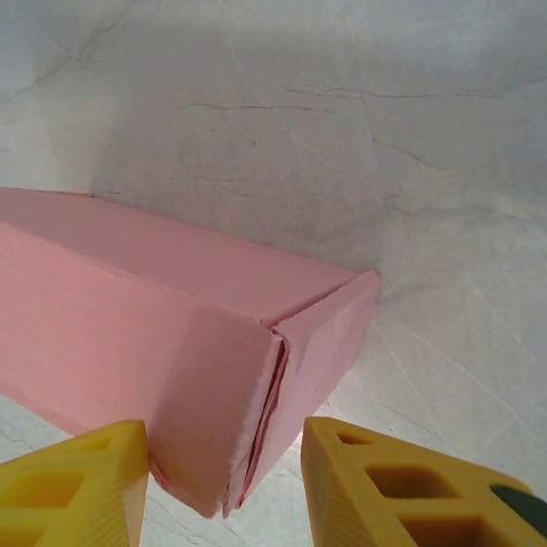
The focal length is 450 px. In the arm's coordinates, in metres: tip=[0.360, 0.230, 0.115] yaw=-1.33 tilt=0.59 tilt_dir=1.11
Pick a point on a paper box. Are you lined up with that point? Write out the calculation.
Paper box: at (104, 312)
Going straight down, the gripper lands at: (224, 443)
Gap right in the picture ≈ -0.028 m
Gap up in the picture ≈ 0.027 m
Picture right, in the arm's axes = (cos(yaw), sin(yaw)) = (cos(-1.33), sin(-1.33)) = (0.238, -0.971)
Picture up, in the arm's axes = (-sin(yaw), cos(yaw)) = (0.971, 0.238)
Move = gap right × picture right + gap up × picture up = -0.028 × (0.238, -0.971) + 0.027 × (0.971, 0.238) = (0.020, 0.034) m
Target = tip + move = (0.360, 0.230) + (0.020, 0.034) = (0.380, 0.264) m
Length of the move = √(0.020² + 0.034²) = 0.039 m
Lined up (within 0.02 m)? 0.039 ≥ 0.02, so no
